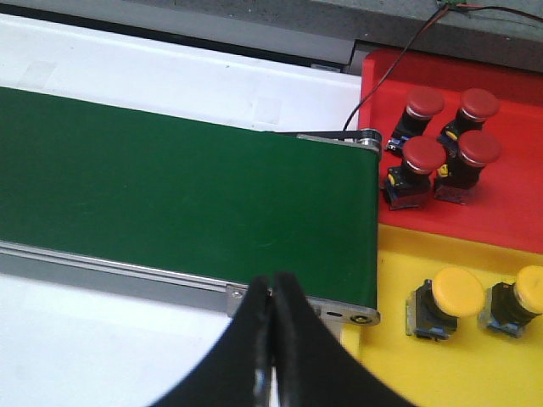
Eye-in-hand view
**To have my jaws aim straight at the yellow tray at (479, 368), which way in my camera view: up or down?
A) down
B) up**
A)

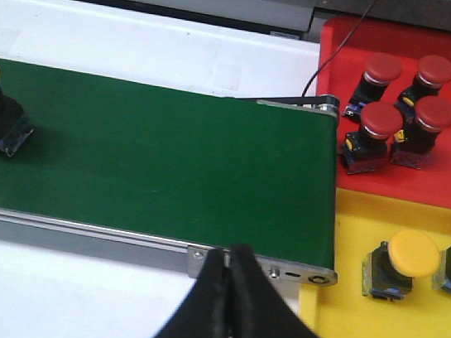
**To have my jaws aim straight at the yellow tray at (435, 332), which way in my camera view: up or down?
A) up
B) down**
B)

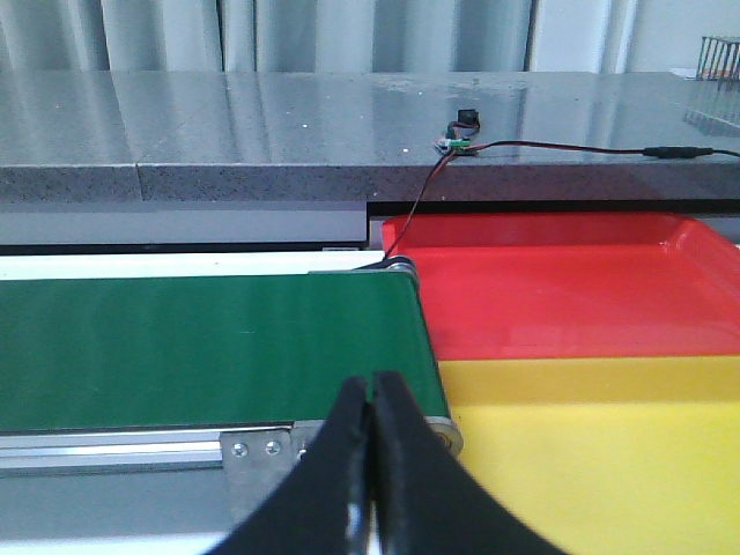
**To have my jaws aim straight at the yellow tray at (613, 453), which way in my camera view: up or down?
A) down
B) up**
A)

